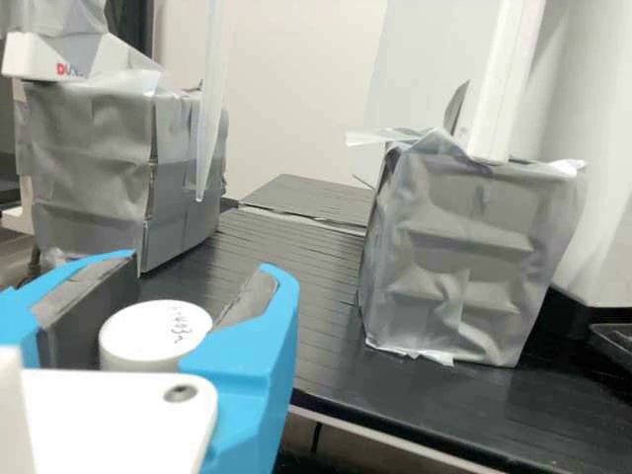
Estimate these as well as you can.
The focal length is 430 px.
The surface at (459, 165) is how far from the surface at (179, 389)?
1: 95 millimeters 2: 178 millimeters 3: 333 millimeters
2
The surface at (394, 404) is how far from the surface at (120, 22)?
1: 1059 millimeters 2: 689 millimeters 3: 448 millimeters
1
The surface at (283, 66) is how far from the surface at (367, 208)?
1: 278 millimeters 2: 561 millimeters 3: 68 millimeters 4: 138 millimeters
2
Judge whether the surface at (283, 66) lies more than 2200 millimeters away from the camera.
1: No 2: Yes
1
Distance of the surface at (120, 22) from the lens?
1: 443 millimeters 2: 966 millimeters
2
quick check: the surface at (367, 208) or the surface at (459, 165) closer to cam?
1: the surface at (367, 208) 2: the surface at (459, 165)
2
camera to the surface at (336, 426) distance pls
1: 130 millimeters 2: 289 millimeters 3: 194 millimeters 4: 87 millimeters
3
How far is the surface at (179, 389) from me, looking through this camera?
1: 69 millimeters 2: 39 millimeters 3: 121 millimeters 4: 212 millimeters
1
